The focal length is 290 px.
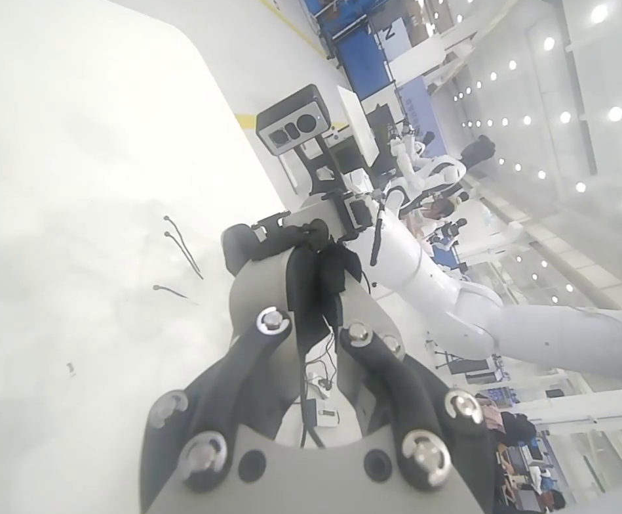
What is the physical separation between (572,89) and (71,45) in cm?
634.3

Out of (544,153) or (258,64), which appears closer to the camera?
(258,64)

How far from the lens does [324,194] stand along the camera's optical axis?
329 millimetres

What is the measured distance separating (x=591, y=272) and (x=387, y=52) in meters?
5.334

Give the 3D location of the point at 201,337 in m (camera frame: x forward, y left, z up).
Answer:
(0.388, 0.142, -0.106)

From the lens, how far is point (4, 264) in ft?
0.818

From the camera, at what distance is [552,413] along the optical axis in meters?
4.093

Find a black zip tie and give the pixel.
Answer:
(185, 251)

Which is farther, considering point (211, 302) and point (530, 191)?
point (530, 191)

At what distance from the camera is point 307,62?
13.901 feet

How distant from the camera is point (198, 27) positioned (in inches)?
76.19

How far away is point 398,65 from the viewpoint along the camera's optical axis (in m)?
5.679

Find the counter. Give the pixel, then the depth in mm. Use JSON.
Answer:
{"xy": [49, 77], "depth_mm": 336}

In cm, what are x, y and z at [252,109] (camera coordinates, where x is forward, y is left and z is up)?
(222.6, 43.3, 110.7)

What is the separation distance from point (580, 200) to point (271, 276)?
6.495 meters

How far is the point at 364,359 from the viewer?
0.083 meters

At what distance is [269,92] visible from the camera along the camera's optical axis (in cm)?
262.6

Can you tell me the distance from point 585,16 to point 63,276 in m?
6.407

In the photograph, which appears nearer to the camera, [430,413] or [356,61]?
[430,413]
